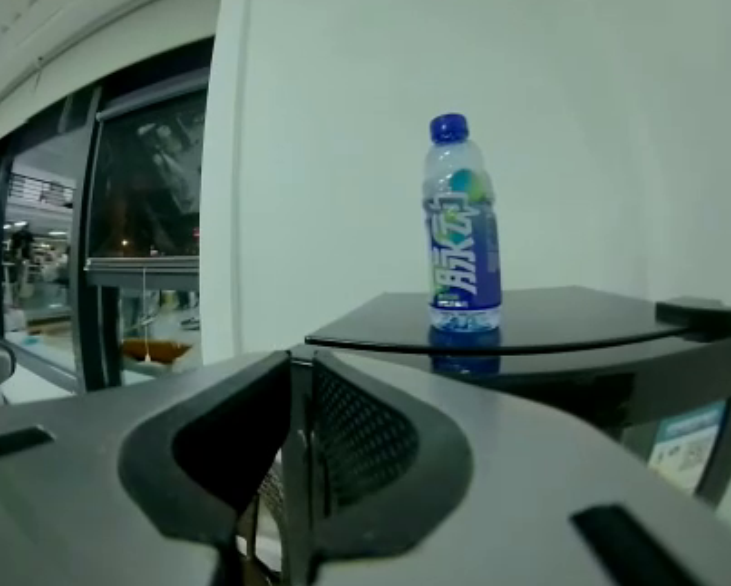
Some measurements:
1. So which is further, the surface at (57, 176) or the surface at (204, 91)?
The surface at (57, 176) is the more distant one.
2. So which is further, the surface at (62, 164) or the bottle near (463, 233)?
The surface at (62, 164) is the more distant one.
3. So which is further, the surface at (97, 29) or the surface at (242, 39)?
The surface at (97, 29) is the more distant one.
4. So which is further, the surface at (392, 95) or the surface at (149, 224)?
The surface at (149, 224) is the more distant one.
